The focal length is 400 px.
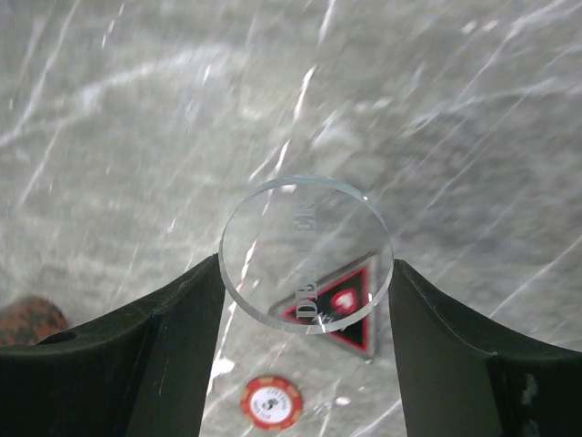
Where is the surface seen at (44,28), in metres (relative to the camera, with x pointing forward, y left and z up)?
(0.221, 0.133, 0.102)

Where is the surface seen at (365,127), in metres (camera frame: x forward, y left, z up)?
(0.209, -0.040, 0.049)

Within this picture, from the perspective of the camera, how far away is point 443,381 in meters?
0.077

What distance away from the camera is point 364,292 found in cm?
22.4

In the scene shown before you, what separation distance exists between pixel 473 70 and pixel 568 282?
0.429ft

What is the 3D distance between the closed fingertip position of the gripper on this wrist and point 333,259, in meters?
0.078

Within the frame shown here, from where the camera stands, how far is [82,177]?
23.9 cm

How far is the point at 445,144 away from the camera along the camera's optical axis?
20.4 centimetres

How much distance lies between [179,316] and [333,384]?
176 mm

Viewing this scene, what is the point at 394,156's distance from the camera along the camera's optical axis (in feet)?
0.689

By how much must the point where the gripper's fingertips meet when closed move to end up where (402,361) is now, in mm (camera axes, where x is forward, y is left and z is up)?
(-32, -28, -25)

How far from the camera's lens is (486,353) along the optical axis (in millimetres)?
59

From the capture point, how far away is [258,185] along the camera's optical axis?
22.5cm

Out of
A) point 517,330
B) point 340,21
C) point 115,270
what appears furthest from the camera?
point 115,270

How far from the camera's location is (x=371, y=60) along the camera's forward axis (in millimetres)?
200

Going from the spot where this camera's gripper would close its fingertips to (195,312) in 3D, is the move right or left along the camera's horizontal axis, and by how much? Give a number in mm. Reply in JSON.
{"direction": "left", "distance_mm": 33}

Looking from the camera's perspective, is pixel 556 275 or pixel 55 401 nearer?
pixel 55 401

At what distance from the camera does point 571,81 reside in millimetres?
188

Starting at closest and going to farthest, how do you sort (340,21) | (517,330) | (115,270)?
(340,21)
(517,330)
(115,270)

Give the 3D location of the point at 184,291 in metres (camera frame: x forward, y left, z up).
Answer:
(0.107, 0.028, -0.019)

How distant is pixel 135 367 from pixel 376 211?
162 mm

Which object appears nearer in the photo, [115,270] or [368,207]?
[368,207]

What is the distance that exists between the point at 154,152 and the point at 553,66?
8.55 inches

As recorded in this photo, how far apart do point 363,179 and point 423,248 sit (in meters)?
0.053

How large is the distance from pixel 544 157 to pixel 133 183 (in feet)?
0.750

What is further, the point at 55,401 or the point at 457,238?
the point at 457,238

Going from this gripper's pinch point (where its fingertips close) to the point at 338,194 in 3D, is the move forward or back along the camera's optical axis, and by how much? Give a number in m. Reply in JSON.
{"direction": "forward", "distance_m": 0.070}
